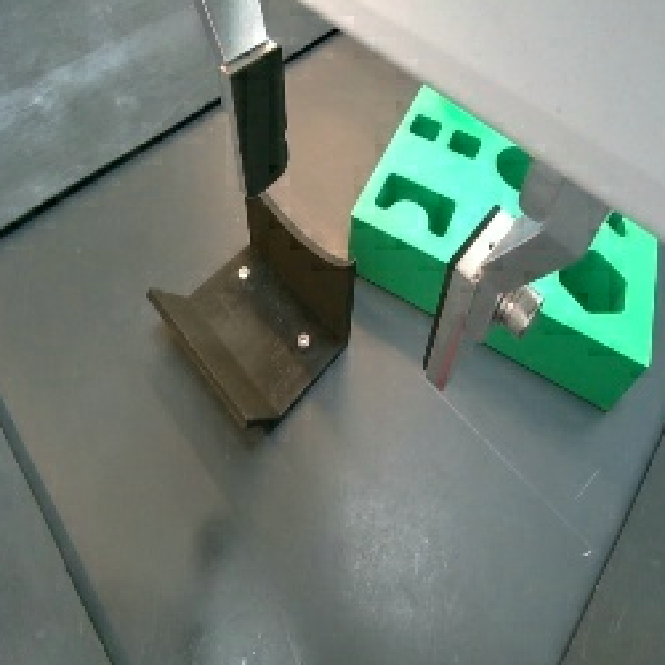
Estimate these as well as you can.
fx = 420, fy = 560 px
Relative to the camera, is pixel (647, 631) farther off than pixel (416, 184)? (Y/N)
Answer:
N
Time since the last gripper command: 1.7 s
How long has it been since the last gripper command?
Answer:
It has been 1.7 seconds since the last gripper command.
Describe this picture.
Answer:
A robot gripper hovers over a dark grey surface holding a black angled bracket and a green block with variously shaped holes.
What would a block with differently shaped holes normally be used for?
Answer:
Fitting matching shaped pieces into it
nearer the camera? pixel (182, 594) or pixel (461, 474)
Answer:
pixel (182, 594)
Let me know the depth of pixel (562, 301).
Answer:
308 mm
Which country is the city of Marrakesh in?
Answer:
Morocco
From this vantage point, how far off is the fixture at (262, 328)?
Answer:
340 mm
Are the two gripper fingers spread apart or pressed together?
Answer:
The gripper fingers are spread apart.
